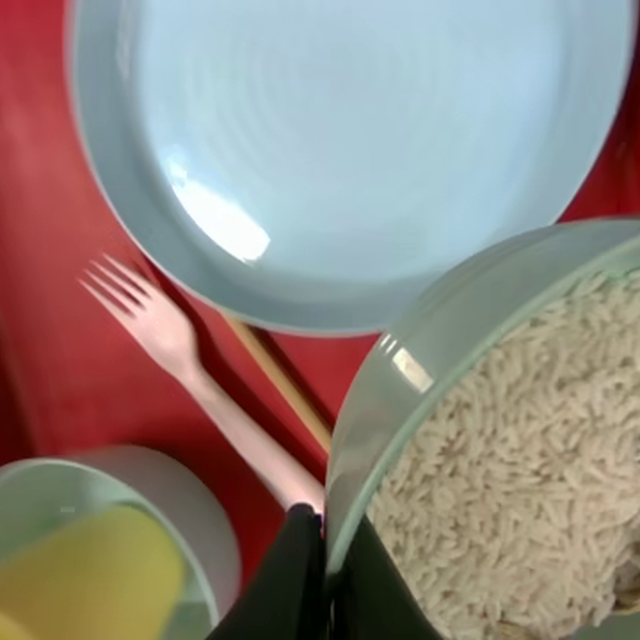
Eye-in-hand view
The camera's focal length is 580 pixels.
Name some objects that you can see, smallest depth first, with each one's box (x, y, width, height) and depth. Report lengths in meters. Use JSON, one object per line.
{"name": "light blue plate", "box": [71, 0, 565, 334], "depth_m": 0.209}
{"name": "wooden chopstick", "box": [224, 315, 107, 137], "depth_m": 0.227}
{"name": "pink fork", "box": [80, 254, 244, 260], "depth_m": 0.237}

